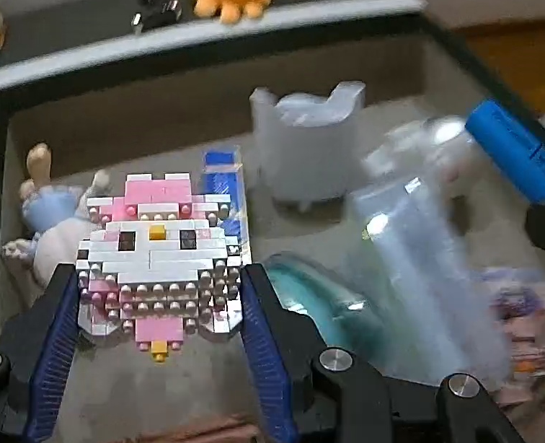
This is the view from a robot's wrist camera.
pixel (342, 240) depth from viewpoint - 21.9cm.
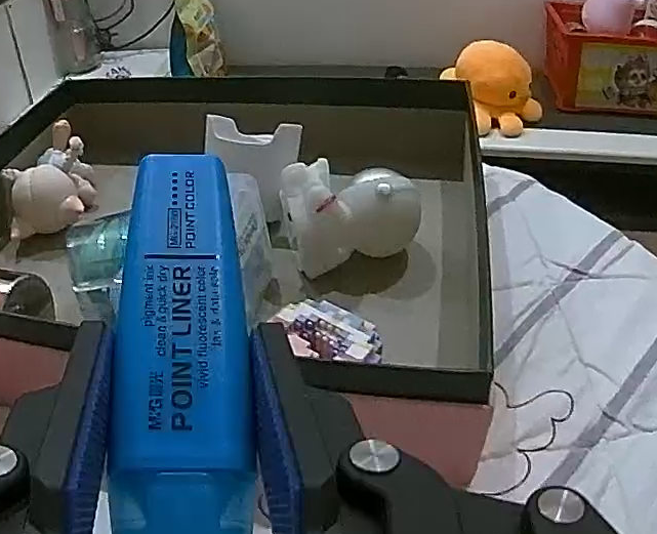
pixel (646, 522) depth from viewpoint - 19.7cm.
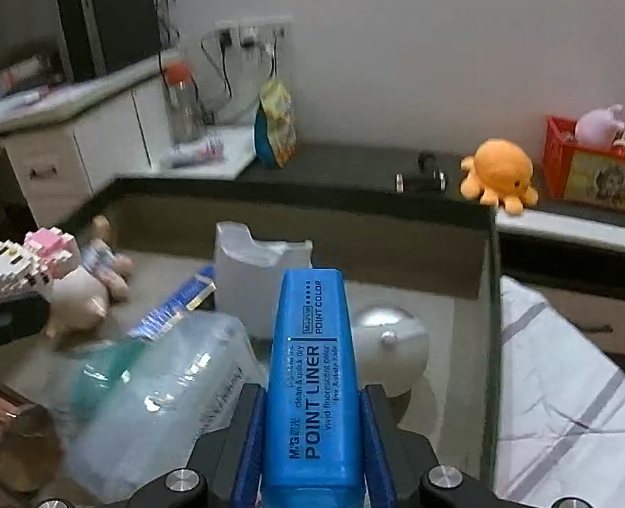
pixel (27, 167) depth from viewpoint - 96.6cm.
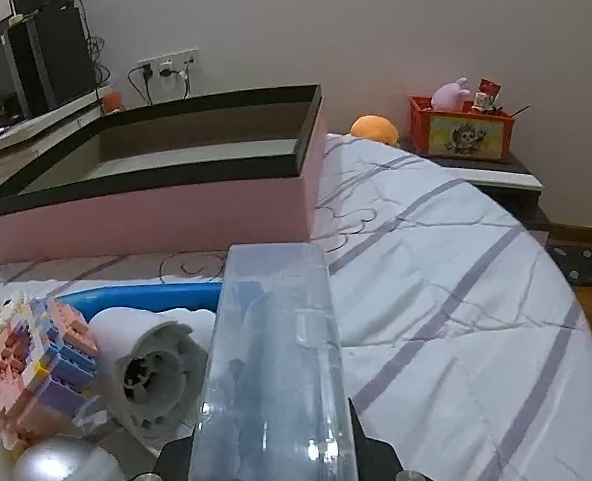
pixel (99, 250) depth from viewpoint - 25.2cm.
